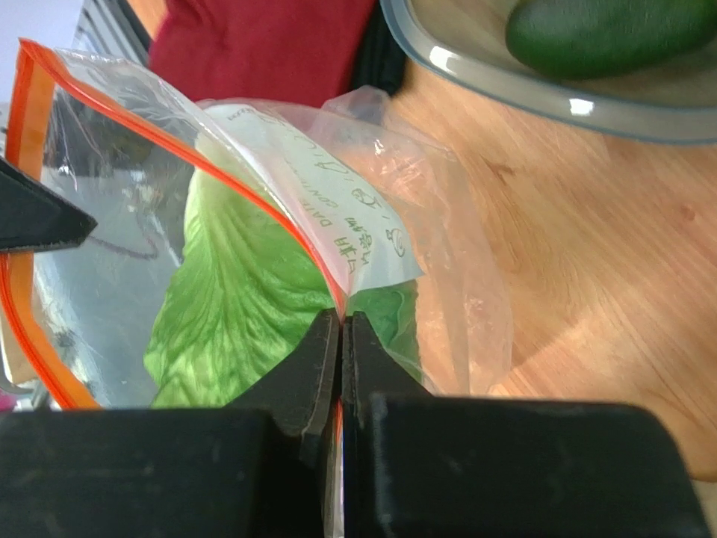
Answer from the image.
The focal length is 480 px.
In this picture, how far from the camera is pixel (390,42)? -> Around 36.9 cm.
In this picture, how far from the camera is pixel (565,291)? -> Around 31.7 cm.
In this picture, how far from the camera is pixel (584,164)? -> Around 30.3 cm.
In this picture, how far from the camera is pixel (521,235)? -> Around 33.1 cm.
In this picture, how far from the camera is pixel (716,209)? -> Around 26.4 cm.
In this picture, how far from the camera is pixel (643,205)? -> Around 28.5 cm.
